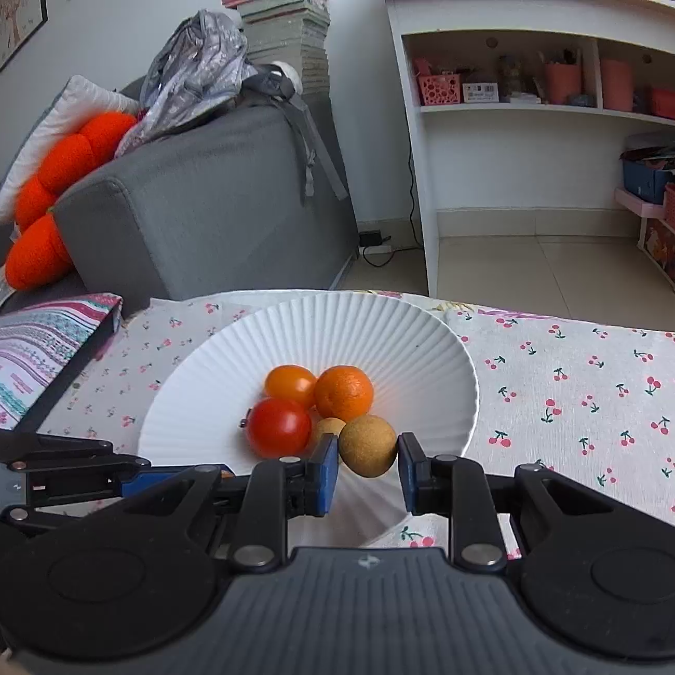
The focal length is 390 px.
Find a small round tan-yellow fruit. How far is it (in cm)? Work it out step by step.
Position in the image: (365, 439)
Opposite edges: (367, 415), (367, 477)
Span in pixels = 477 - 415 = 62 px
Physical span ≈ 2.3 cm
Depth = focal length · physical span / span in pixels = 390 · 2.3 / 62 = 14.5 cm
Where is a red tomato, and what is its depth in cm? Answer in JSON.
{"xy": [279, 427], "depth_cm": 21.1}
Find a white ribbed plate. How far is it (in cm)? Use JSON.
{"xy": [417, 366], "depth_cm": 23.8}
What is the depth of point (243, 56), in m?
0.54
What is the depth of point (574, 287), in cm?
89.2
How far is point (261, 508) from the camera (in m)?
0.07
